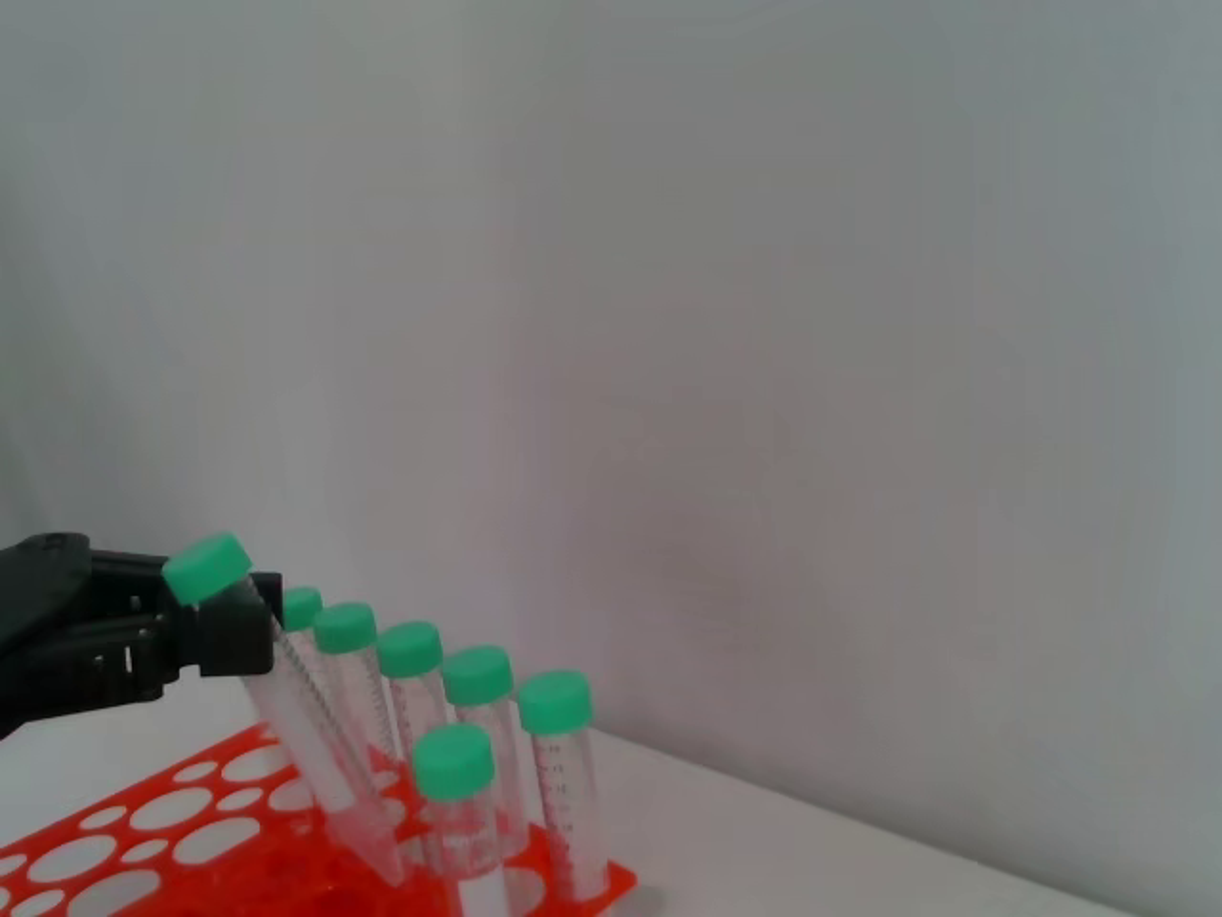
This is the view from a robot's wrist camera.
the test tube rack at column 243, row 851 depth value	0.44 m
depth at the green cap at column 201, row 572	0.34 m
